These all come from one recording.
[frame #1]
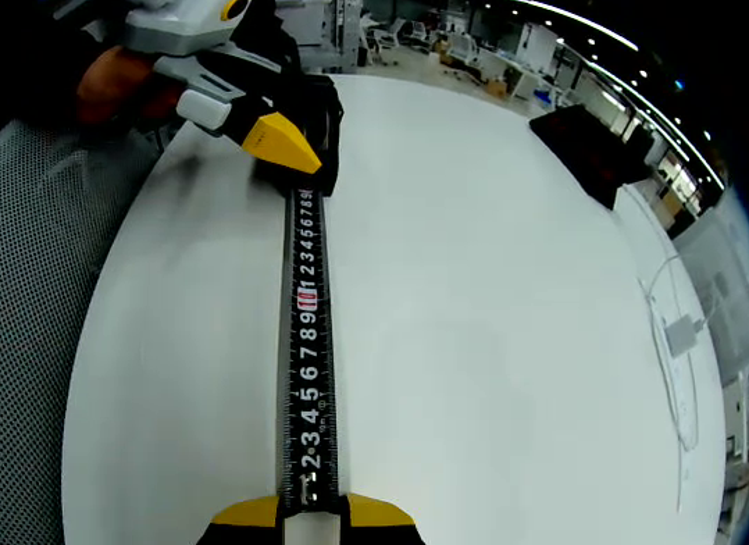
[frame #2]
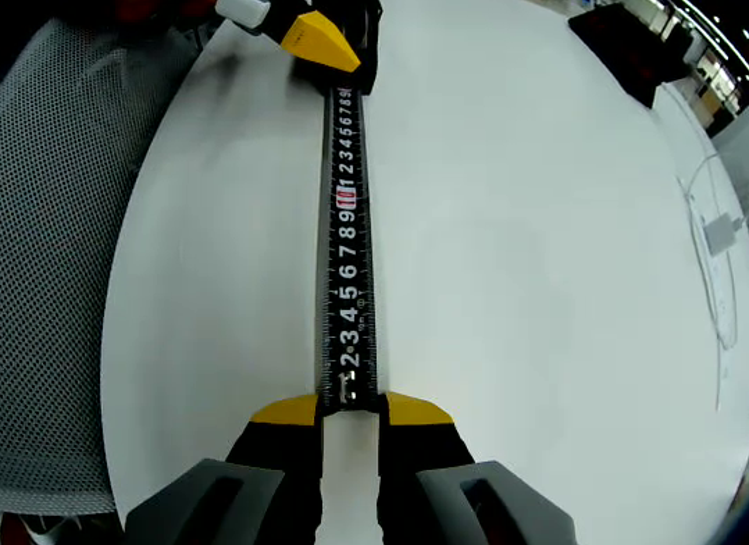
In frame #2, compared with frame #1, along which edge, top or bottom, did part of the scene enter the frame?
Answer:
bottom
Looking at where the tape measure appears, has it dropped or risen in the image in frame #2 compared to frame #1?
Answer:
risen
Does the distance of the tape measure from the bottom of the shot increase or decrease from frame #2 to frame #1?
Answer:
decrease
